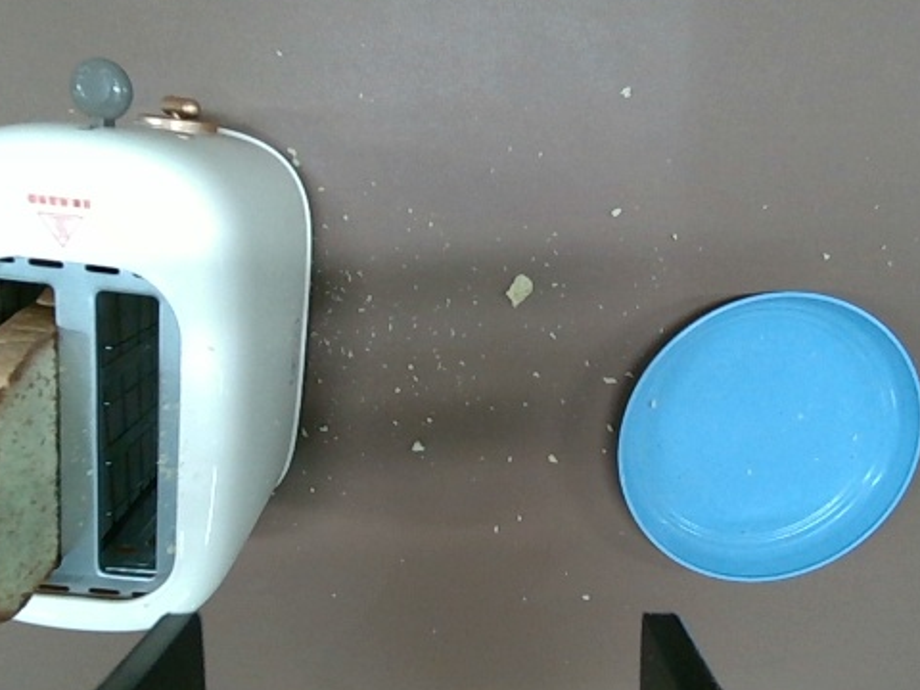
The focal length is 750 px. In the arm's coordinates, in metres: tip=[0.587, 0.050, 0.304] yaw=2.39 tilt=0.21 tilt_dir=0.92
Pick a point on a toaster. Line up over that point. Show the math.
Toaster: at (236, 340)
Where the gripper would land: (443, 303)
Gap right in the image ≈ -0.083 m
Gap up in the image ≈ 0.023 m (as if seen from straight overhead; perspective puts the point's pixel below the landing spot)
Image right, in the arm's axes = (cos(yaw), sin(yaw)) = (cos(2.39), sin(2.39)) = (-0.731, 0.683)
Image up, in the arm's axes = (-sin(yaw), cos(yaw)) = (-0.683, -0.731)
Move = gap right × image right + gap up × image up = -0.083 × (-0.731, 0.683) + 0.023 × (-0.683, -0.731) = (0.045, -0.074) m
New position = tip + move = (0.587, 0.050) + (0.045, -0.074) = (0.632, -0.024) m
Distance to move = √(0.045² + (-0.074)²) = 0.087 m
Lined up before moving (within 0.02 m)? 0.087 ≥ 0.02, so no
